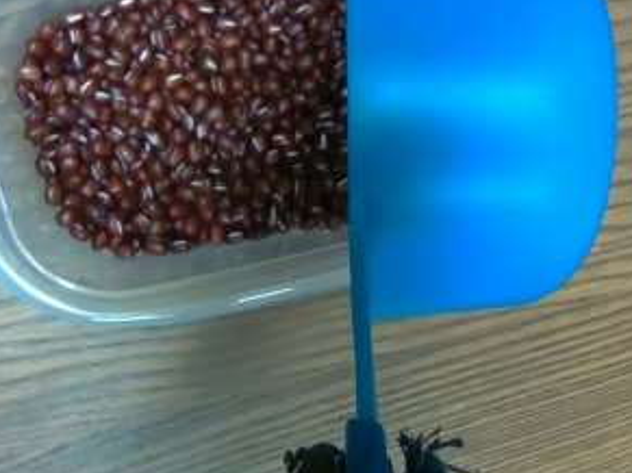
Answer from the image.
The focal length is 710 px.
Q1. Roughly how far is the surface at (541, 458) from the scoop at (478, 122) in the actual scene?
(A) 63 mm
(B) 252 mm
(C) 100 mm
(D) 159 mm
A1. B

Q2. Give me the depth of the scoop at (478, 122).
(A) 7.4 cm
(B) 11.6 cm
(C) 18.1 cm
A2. B

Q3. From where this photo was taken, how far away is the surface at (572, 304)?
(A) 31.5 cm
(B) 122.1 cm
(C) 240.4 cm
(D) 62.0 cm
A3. A

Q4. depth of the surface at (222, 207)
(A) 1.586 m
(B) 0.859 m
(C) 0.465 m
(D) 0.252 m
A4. D

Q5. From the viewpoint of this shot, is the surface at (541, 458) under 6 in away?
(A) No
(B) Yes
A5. A

